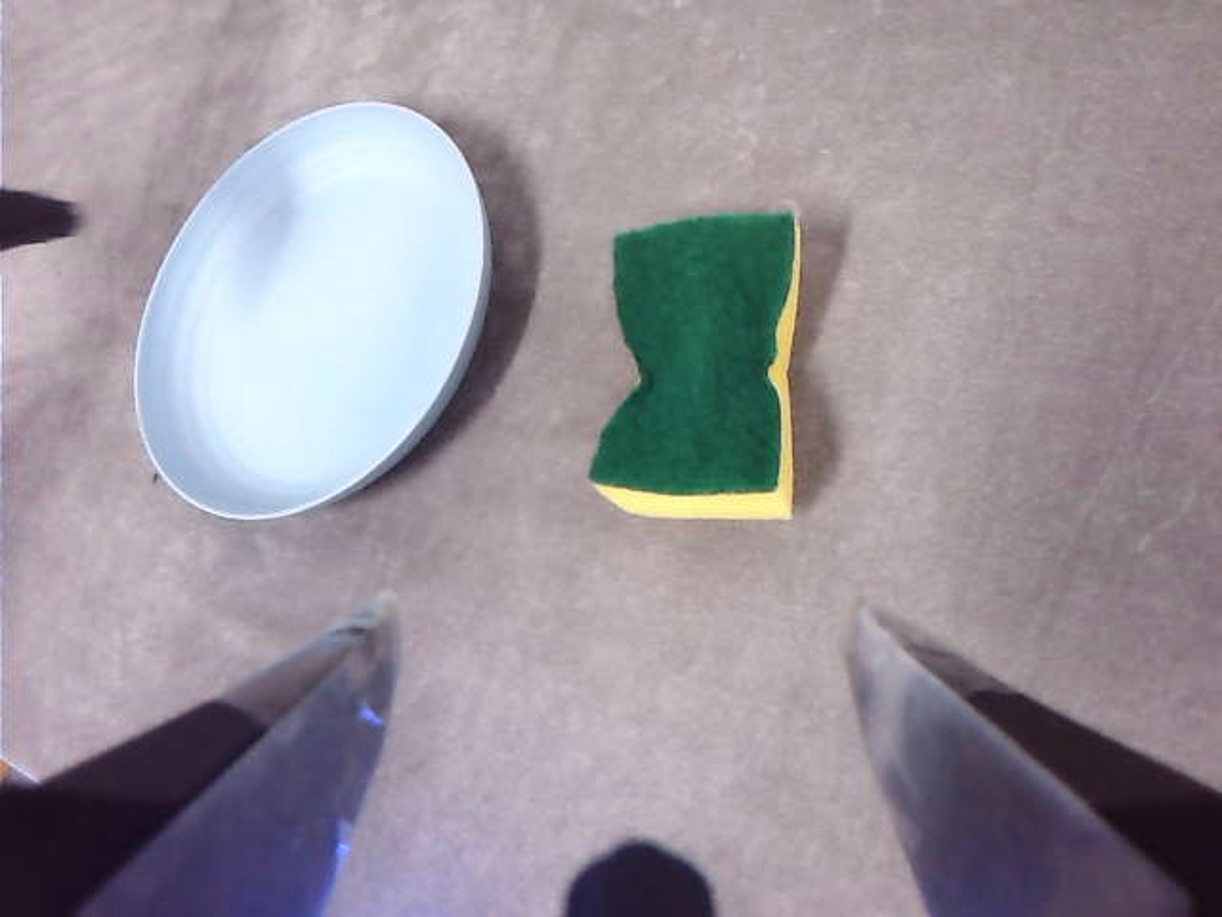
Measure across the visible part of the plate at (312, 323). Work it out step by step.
Real span ≈ 20.0 cm
Edge pixels: (215, 512), (415, 113)
Apparent span = sqrt((415 - 215)^2 + (512 - 113)^2) = 446 px
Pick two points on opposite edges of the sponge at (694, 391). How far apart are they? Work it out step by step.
Real span ≈ 10.5 cm
Edge pixels: (690, 517), (700, 217)
Apparent span = sqrt((700 - 690)^2 + (517 - 217)^2) = 300 px
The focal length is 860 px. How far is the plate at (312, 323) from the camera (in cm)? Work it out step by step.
Depth = focal length * real span / apparent span = 860 * 20.0 / 446 = 38.6 cm
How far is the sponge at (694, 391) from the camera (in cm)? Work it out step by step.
Depth = focal length * real span / apparent span = 860 * 10.5 / 300 = 30.1 cm
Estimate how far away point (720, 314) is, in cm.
29.3
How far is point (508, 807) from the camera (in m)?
0.311
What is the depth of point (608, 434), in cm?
29.8
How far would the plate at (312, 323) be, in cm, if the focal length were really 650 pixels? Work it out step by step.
Depth = focal length * real span / apparent span = 650 * 20.0 / 446 = 29.1 cm
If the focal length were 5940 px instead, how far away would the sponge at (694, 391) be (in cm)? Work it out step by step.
Depth = focal length * real span / apparent span = 5940 * 10.5 / 300 = 207.9 cm
